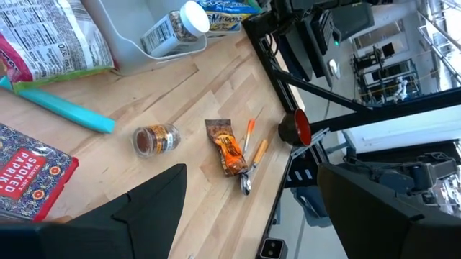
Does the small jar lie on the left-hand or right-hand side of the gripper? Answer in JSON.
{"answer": "left"}
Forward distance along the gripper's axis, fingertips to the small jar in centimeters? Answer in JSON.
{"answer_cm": 18.6}
